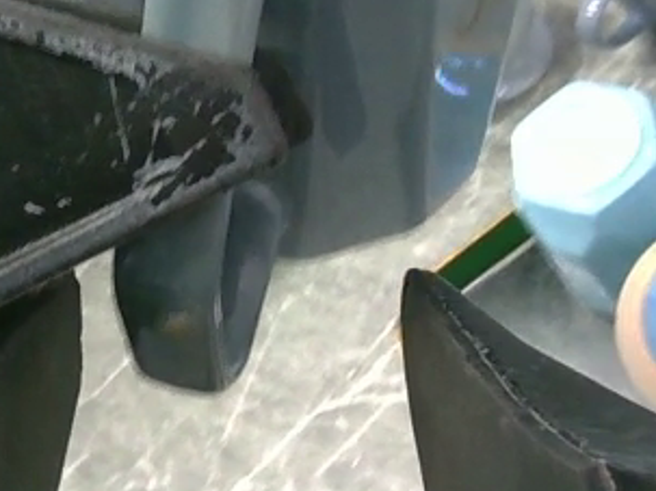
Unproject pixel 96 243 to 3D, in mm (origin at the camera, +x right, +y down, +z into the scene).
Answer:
(-28, 0, 100)

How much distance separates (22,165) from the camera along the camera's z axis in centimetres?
9.9

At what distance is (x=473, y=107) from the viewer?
13.8 centimetres

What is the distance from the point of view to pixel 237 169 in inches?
3.89

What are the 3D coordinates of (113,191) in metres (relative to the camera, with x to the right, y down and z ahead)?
(-0.026, -0.006, 0.100)

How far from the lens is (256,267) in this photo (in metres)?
0.12

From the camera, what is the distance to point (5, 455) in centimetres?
10.5

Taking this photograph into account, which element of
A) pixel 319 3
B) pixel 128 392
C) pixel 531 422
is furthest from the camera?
pixel 128 392

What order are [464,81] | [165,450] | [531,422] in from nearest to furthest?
[531,422]
[464,81]
[165,450]

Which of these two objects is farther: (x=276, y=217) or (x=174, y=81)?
(x=276, y=217)

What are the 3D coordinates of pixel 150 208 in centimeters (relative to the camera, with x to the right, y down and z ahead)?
(-2.1, -0.4, 9.9)

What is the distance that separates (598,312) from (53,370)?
13.89 inches

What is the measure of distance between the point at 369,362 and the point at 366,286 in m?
0.05

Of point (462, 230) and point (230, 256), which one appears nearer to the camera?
point (230, 256)

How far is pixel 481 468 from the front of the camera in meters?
0.09

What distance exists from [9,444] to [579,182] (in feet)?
0.91

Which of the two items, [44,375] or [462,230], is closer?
[44,375]

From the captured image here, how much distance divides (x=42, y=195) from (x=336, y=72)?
4.4 cm

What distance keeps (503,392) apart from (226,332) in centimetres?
4.1

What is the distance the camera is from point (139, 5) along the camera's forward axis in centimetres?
11.5

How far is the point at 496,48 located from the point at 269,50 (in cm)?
4.0

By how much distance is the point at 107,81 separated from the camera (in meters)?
0.10

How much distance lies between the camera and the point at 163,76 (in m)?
0.10
